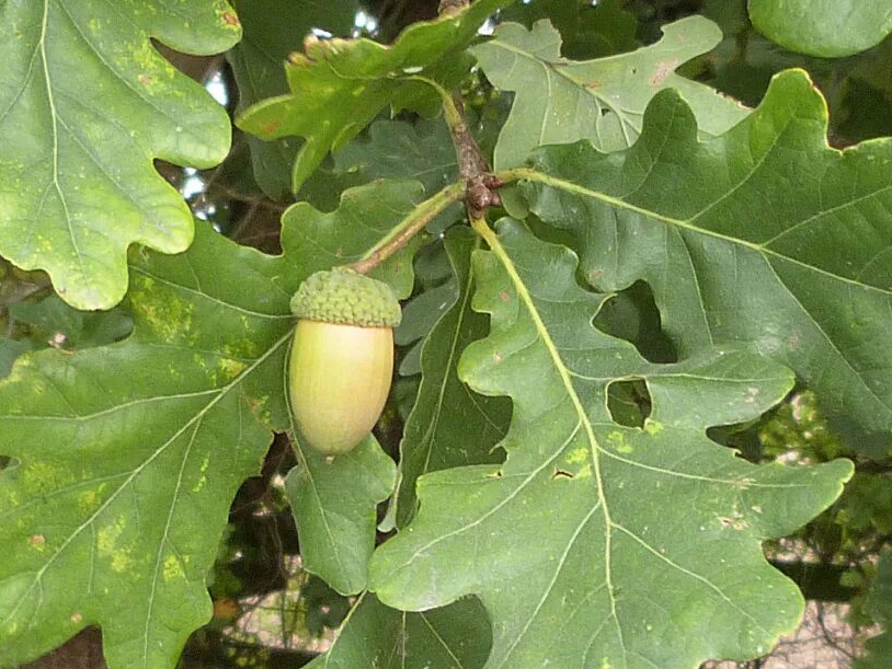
the acorn cap at (345, 300) camera range: 0.246 meters.
lens-to-acorn nut at (340, 357) distance: 0.244 meters.
the acorn cap at (345, 300) estimated length: 0.017 meters.
longest side of the acorn nut at (340, 357): 0.029 meters.
required jaw opening for the acorn nut at (340, 357): 0.016 meters.
